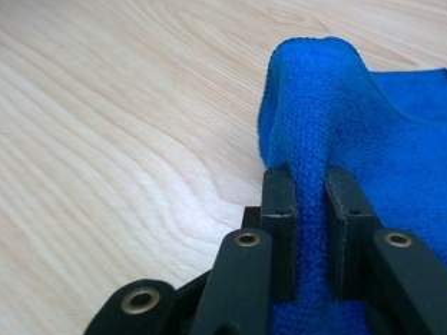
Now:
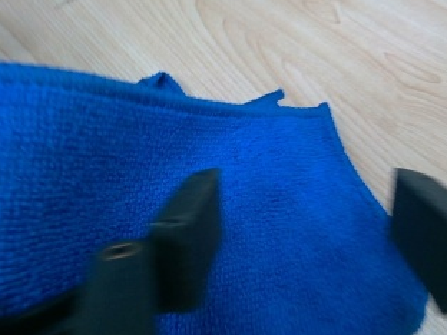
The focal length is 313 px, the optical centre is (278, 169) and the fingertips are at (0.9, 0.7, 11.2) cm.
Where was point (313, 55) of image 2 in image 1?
[212, 12]
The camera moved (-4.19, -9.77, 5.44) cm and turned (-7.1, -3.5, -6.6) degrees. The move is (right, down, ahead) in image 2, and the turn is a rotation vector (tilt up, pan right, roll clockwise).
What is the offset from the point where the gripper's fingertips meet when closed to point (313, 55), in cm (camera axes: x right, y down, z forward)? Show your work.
Match in image 1: (212, 12)
Lens distortion: small
With the camera's turn undone = (212, 12) rotated by (7.1, 3.5, 6.6) degrees = (249, -44)
Disparity in y = -44 - 55 = -99 px
Pixels from centre = -44 - 169 = -213 px
Depth = (focal length · move down - pixels from centre · move ahead) / disparity = (313 · (-9.77) - (-213) · 5.44) / (-99) = (-3058.01 - (-1158.72)) / (-99) = -1899.29 / (-99) = 19.2 cm
Right of the camera = (x - centre x) · depth / focal length = (313 - 278) · 19.2 / 313 = 2.1 cm
Down from the camera = (y - centre y) · depth / focal length = (55 - 169) · 19.2 / 313 = -7.0 cm
From the fingertips = (right, down, depth) - fingertips = (2.1, -7.0, 19.2) - (0.9, 0.7, 11.2) = (1.2, -7.7, 8.0) cm
Is that point where the fingertips would close? no
